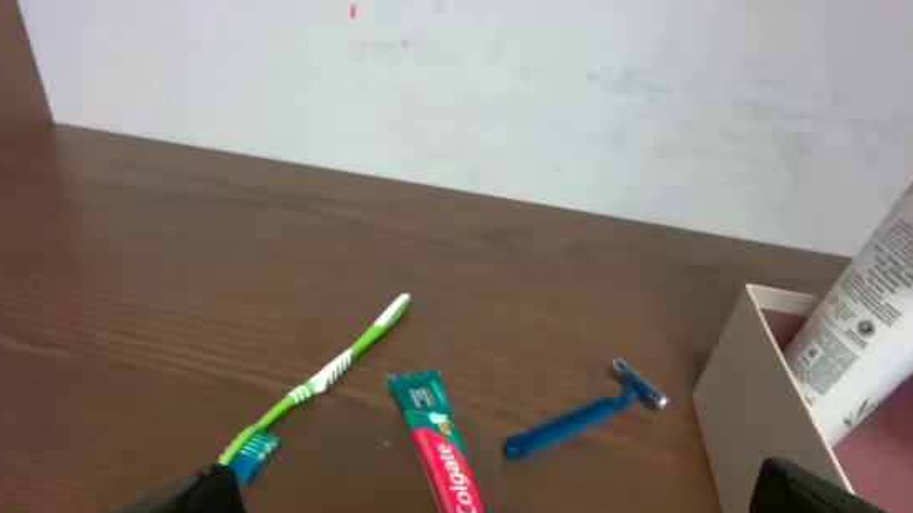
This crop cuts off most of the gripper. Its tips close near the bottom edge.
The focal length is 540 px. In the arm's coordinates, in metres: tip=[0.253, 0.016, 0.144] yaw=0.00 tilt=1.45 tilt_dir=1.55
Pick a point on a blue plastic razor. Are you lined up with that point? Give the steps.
Blue plastic razor: pixel (574, 421)
Spot straight below the gripper: below the image
Offset right in the image ≈ 0.078 m
Offset up in the image ≈ 0.172 m
Image right, in the arm's axes = (cos(yaw), sin(yaw)) = (cos(0.00), sin(0.00)) = (1.000, 0.000)
Image up, in the arm's axes = (-sin(yaw), cos(yaw)) = (0.000, 1.000)
Move = offset right × image right + offset up × image up = 0.078 × (1.000, 0.000) + 0.172 × (0.000, 1.000) = (0.078, 0.172) m
Goal = tip + move = (0.253, 0.016) + (0.078, 0.172) = (0.331, 0.188) m
Distance to move = √(0.078² + 0.172²) = 0.189 m
Lined up (within 0.02 m)? 0.189 ≥ 0.02, so no
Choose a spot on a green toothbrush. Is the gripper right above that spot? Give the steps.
Green toothbrush: pixel (254, 445)
Spot straight below the gripper: below the image
Offset right in the image ≈ -0.097 m
Offset up in the image ≈ 0.129 m
Image right, in the arm's axes = (cos(yaw), sin(yaw)) = (cos(0.00), sin(0.00)) = (1.000, 0.000)
Image up, in the arm's axes = (-sin(yaw), cos(yaw)) = (0.000, 1.000)
Move = offset right × image right + offset up × image up = -0.097 × (1.000, 0.000) + 0.129 × (0.000, 1.000) = (-0.097, 0.129) m
Goal = tip + move = (0.253, 0.016) + (-0.097, 0.129) = (0.156, 0.145) m
Distance to move = √((-0.097)² + 0.129²) = 0.161 m
Lined up (within 0.02 m)? 0.161 ≥ 0.02, so no
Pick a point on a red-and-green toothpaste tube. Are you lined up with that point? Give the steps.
Red-and-green toothpaste tube: pixel (416, 388)
Spot straight below the gripper: below the image
Offset right in the image ≈ -0.019 m
Offset up in the image ≈ 0.181 m
Image right, in the arm's axes = (cos(yaw), sin(yaw)) = (cos(0.00), sin(0.00)) = (1.000, 0.000)
Image up, in the arm's axes = (-sin(yaw), cos(yaw)) = (0.000, 1.000)
Move = offset right × image right + offset up × image up = -0.019 × (1.000, 0.000) + 0.181 × (0.000, 1.000) = (-0.019, 0.181) m
Goal = tip + move = (0.253, 0.016) + (-0.019, 0.181) = (0.234, 0.197) m
Distance to move = √((-0.019)² + 0.181²) = 0.182 m
Lined up (within 0.02 m)? 0.182 ≥ 0.02, so no
